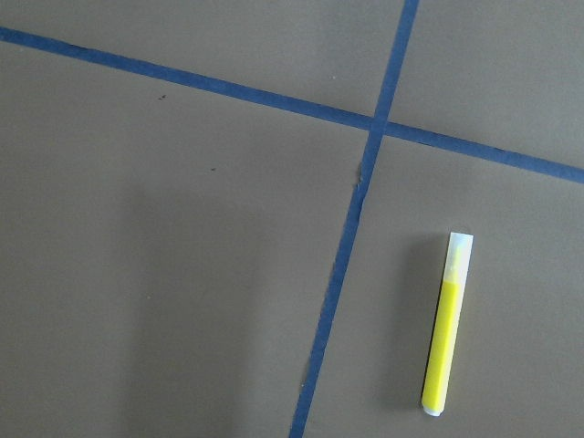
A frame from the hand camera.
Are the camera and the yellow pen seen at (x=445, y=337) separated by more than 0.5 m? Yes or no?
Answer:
no
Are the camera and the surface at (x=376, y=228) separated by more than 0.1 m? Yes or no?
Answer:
yes
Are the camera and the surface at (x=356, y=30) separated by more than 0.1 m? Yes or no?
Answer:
yes
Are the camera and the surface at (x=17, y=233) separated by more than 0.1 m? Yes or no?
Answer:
yes
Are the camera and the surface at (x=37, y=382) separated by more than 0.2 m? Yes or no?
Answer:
yes
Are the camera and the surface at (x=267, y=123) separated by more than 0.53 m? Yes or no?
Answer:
no
